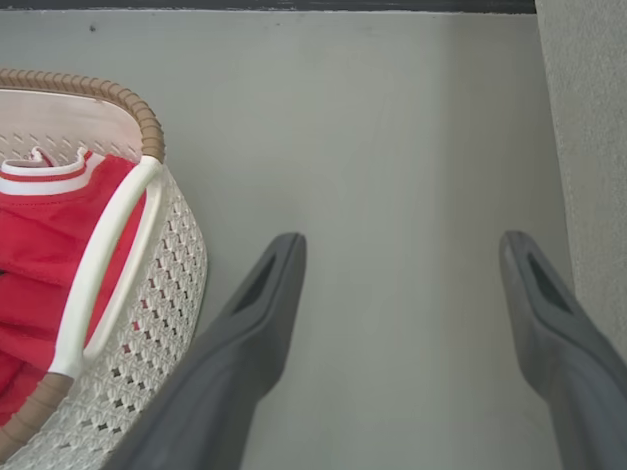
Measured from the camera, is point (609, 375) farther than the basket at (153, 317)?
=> no
